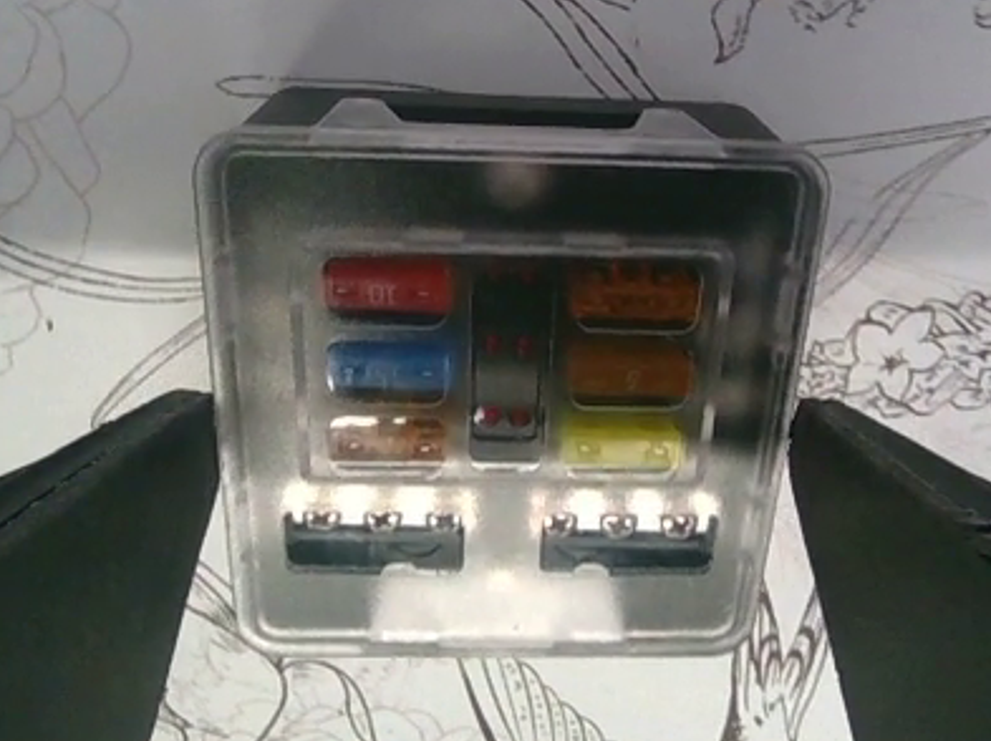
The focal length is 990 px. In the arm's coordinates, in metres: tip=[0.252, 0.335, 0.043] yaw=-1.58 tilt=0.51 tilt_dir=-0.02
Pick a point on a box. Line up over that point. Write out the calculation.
Box: at (508, 318)
Going straight down, the gripper lands at: (482, 420)
Offset right in the image ≈ 0.004 m
Offset up in the image ≈ 0.018 m
Image right, in the arm's axes = (cos(yaw), sin(yaw)) = (cos(-1.58), sin(-1.58)) = (-0.009, -1.000)
Image up, in the arm's axes = (-sin(yaw), cos(yaw)) = (1.000, -0.009)
Move = offset right × image right + offset up × image up = 0.004 × (-0.009, -1.000) + 0.018 × (1.000, -0.009) = (0.018, -0.004) m
Goal = tip + move = (0.252, 0.335) + (0.018, -0.004) = (0.270, 0.331) m
Length of the move = √(0.018² + (-0.004)²) = 0.018 m
Lined up to begin with (within 0.02 m)? 0.018 < 0.02, so yes
